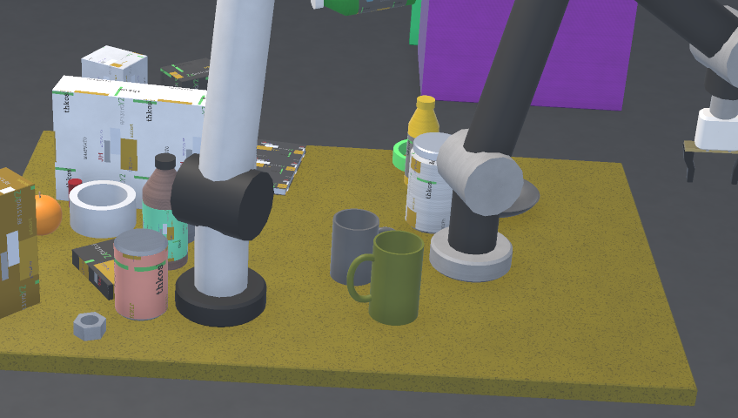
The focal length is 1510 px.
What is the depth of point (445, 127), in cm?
454.6
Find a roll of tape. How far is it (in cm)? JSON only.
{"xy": [102, 208], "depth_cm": 228.4}
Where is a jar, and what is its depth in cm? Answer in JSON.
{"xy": [427, 186], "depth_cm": 233.5}
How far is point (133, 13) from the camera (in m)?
5.237
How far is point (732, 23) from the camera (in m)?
2.197
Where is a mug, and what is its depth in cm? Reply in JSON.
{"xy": [353, 244], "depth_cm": 218.8}
